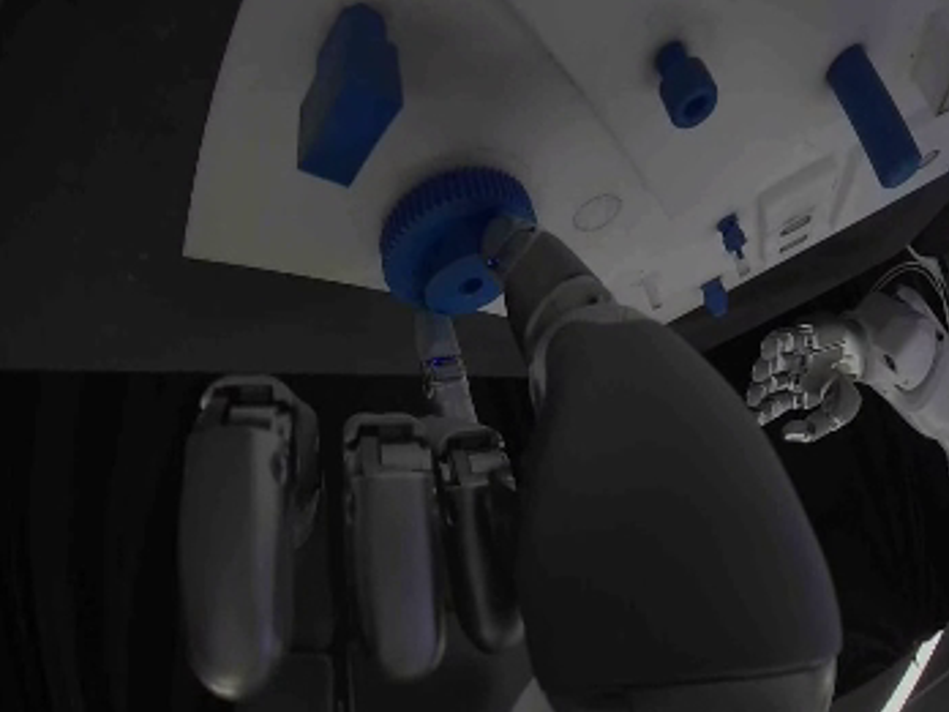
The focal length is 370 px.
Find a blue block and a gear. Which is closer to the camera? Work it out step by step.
Blue block: at (344, 94), depth ≈ 5.2 cm
Gear: at (454, 235), depth ≈ 12.4 cm
Comparison: 5.2 < 12.4
Answer: blue block
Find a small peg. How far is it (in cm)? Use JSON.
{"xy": [683, 83], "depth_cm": 7.4}
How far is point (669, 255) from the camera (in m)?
0.24
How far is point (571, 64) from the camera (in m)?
0.08
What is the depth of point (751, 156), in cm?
14.7
